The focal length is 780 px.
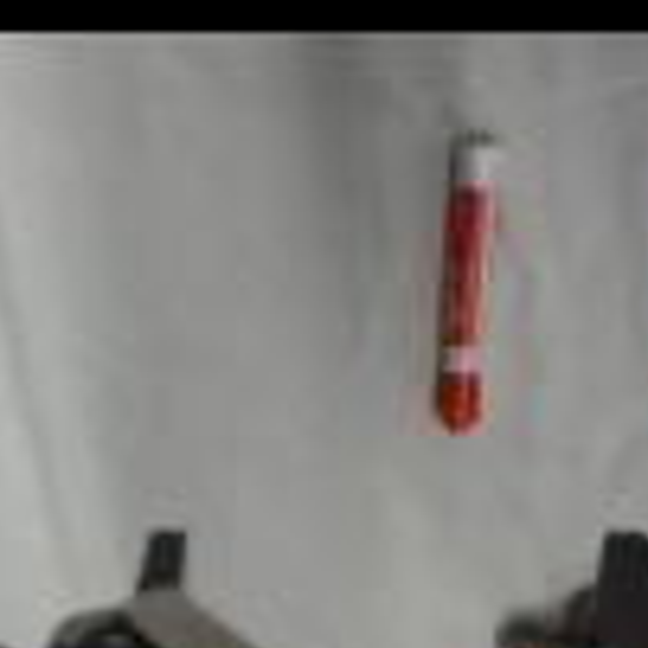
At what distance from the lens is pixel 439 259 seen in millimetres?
355

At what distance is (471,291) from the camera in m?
0.347

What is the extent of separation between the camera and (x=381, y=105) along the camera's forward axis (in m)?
0.340

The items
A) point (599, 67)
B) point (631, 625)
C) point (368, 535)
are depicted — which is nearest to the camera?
point (631, 625)

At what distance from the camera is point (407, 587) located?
38.9 centimetres

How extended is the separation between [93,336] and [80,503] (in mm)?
86

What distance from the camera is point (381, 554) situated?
0.384 m

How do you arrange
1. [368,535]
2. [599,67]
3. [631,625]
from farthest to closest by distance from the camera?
1. [368,535]
2. [599,67]
3. [631,625]

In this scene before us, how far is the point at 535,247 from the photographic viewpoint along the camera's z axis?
35.5 cm

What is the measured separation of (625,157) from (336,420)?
0.162 m

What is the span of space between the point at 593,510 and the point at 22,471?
280mm

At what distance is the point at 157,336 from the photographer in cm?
35.4

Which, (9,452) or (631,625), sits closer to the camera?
(631,625)

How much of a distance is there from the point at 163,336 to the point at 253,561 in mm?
124

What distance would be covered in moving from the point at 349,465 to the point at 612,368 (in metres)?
0.126

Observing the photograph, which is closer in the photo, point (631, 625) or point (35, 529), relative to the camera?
point (631, 625)

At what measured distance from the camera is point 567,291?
35.9 cm

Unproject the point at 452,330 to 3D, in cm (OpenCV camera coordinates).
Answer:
(5.5, 0.4, 35.0)

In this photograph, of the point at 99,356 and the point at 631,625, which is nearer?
the point at 631,625

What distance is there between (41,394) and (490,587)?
9.60 inches

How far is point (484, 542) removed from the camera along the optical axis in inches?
15.15

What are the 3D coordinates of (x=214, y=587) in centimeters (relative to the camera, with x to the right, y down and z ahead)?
(-5.6, 13.6, 38.3)

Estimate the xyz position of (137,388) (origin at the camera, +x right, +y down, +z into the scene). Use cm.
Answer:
(-8.8, 3.0, 35.9)
